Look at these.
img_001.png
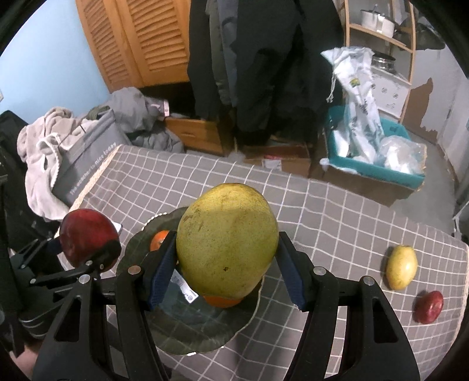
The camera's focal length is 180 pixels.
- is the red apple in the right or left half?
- left
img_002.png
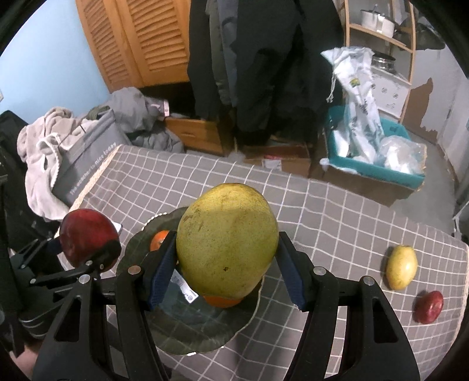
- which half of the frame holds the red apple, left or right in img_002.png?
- left
